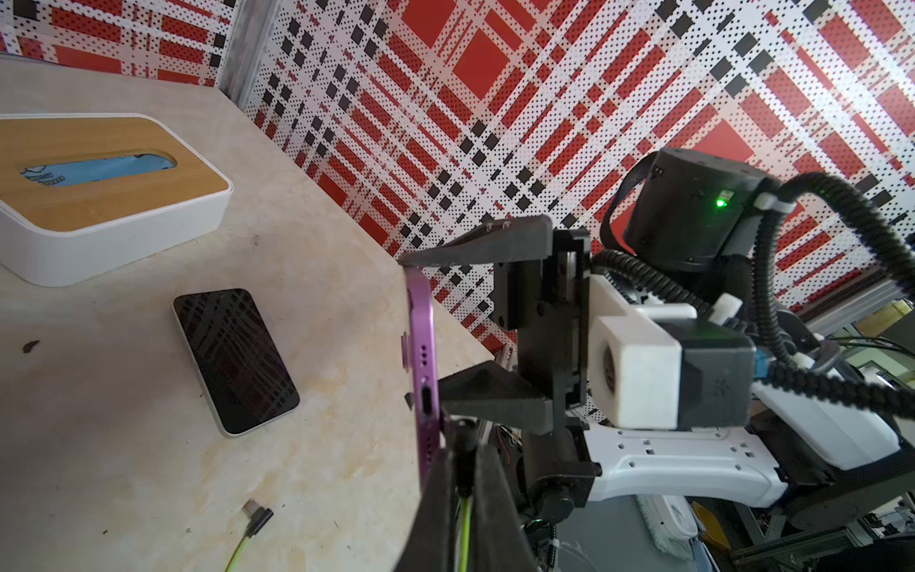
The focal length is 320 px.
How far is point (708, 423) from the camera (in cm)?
10.9
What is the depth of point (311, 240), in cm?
50.9
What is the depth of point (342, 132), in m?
0.633
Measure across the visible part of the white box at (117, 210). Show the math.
Physical size ≈ 16.2 cm
Edge pixels: (117, 113), (117, 267)
Size in the image = 267 − 113 = 154 px
